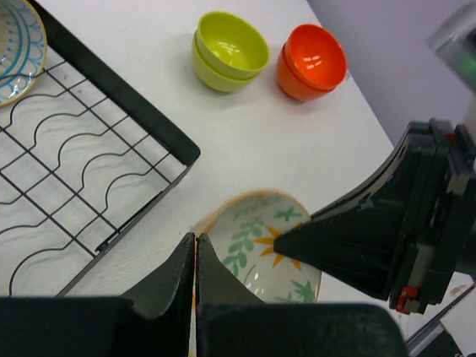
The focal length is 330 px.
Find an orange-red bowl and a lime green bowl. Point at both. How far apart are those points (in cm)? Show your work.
Orange-red bowl: at (316, 56), depth ≈ 55.2 cm
Lime green bowl: at (231, 45), depth ≈ 50.6 cm
Gap across the image ≈ 14.5 cm
Depth gap = 55.2 − 50.6 = 4.6 cm
Total distance = √(gap across the image² + depth gap²) = √(14.5² + 4.6²) = 15.2 cm
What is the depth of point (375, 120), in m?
0.644
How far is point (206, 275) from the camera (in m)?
0.092
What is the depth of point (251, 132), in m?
0.514
